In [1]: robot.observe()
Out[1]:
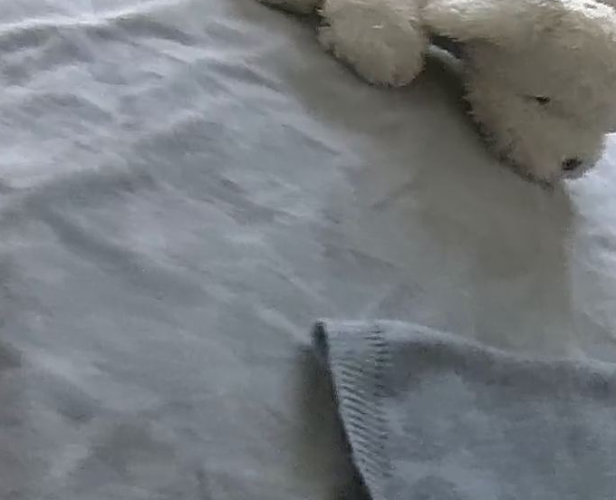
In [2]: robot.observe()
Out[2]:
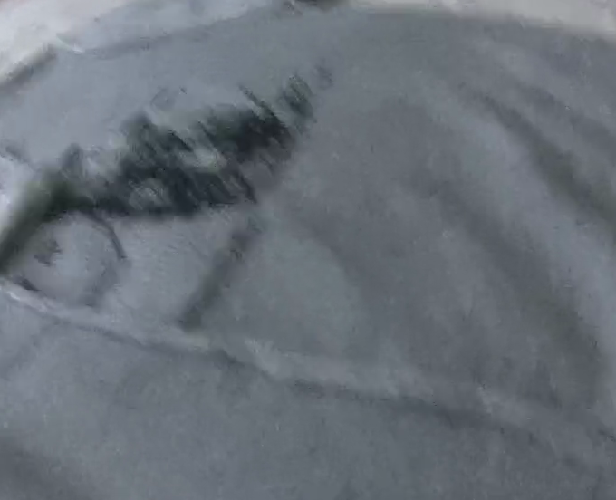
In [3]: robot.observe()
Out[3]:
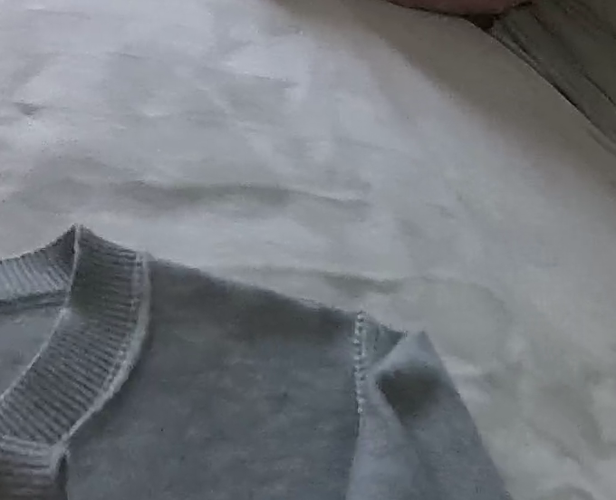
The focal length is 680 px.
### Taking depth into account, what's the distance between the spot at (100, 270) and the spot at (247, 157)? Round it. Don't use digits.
Fourteen centimetres.

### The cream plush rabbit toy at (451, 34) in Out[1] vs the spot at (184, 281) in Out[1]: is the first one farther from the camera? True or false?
True.

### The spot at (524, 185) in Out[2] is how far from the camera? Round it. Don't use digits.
Twenty-four centimetres.

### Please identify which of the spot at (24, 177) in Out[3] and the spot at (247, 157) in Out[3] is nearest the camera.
The spot at (24, 177) in Out[3].

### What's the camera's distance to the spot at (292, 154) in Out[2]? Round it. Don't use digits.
Twenty-nine centimetres.

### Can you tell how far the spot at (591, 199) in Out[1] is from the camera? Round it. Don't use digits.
Forty-four centimetres.

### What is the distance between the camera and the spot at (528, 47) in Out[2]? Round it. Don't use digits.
Thirty-four centimetres.

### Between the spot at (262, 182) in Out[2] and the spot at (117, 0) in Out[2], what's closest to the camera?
The spot at (262, 182) in Out[2].

